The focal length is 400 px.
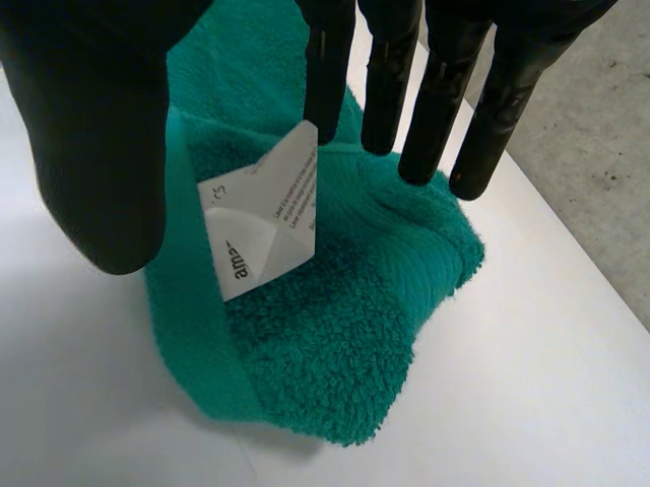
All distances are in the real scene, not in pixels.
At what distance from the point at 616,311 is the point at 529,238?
14.4cm

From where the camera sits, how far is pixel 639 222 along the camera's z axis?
19.03 inches

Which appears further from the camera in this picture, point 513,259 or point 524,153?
point 524,153

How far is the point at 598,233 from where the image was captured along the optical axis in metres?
0.512

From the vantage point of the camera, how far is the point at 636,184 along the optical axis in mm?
479

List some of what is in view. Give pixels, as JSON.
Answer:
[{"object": "white care label", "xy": [266, 213]}]

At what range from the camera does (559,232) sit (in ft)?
1.665

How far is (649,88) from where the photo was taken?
1.501 feet

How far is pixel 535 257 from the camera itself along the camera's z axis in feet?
1.408

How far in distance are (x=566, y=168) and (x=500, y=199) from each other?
0.142m

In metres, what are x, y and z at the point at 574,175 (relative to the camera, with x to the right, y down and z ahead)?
(0.331, -0.085, 0.519)

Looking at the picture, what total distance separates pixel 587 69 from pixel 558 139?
87 millimetres

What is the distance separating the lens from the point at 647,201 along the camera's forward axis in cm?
47.5

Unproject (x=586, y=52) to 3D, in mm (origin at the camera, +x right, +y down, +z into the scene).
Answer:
(328, -233, 489)

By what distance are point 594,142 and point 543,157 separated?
59 millimetres

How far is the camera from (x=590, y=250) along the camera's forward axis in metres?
0.521
